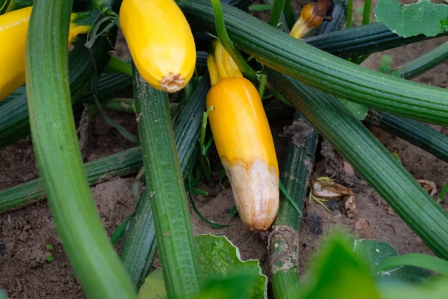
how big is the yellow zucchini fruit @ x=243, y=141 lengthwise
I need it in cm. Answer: approx. 16.7 cm
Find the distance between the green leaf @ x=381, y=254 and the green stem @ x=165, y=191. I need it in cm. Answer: approx. 17.9 cm
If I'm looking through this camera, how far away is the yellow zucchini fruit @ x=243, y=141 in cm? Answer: approx. 60.4 cm
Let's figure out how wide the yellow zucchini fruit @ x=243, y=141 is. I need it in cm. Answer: approx. 4.8 cm
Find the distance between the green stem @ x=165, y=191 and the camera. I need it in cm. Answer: approx. 53.3 cm
